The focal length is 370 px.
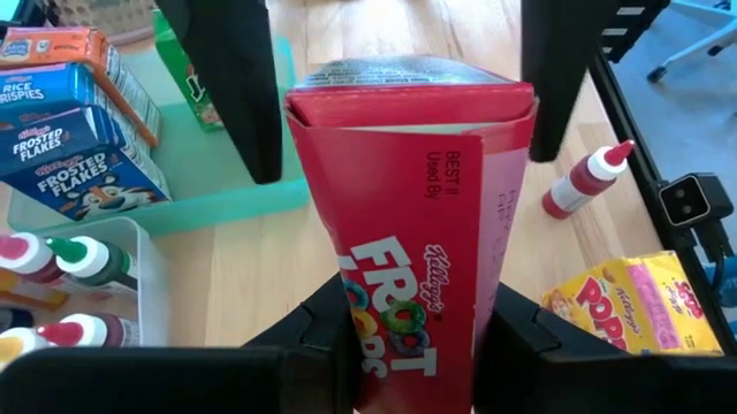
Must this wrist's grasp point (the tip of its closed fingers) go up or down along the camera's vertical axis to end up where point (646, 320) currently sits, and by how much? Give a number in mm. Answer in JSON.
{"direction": "down", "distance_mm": 53}

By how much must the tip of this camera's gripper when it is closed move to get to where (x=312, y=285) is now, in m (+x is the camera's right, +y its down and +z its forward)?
(-0.067, 0.053, 0.249)

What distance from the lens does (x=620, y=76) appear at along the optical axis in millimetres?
1626

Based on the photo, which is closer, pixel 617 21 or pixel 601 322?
pixel 601 322

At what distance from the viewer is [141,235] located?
304mm

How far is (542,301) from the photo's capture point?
36.2 centimetres

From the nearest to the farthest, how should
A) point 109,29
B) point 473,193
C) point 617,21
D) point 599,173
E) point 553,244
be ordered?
point 473,193, point 599,173, point 553,244, point 109,29, point 617,21

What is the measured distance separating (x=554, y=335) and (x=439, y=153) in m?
0.037

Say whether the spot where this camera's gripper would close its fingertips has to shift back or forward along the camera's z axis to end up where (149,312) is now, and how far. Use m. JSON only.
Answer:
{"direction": "forward", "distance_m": 0.187}

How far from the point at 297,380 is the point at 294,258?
1.100 ft

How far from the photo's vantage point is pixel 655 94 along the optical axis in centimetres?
159.4

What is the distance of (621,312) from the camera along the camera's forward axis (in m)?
0.263

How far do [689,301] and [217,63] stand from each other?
0.994 ft

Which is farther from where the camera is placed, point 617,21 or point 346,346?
point 617,21

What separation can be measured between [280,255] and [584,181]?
0.296 m

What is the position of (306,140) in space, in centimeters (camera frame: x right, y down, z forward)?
(-1.1, -1.1, 6.1)

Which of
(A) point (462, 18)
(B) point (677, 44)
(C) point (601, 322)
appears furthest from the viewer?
(B) point (677, 44)

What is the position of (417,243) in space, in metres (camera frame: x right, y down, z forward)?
(0.008, 0.006, 0.064)

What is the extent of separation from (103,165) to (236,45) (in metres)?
0.277

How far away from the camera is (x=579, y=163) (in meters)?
0.346

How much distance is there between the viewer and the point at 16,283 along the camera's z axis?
11.13 inches

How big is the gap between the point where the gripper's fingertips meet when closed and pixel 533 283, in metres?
0.307

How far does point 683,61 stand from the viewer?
5.458ft

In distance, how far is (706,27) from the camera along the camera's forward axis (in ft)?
5.853

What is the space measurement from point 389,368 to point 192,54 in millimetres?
83

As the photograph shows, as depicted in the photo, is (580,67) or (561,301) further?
(561,301)

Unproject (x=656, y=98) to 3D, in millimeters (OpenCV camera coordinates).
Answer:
(1227, -485, 1588)
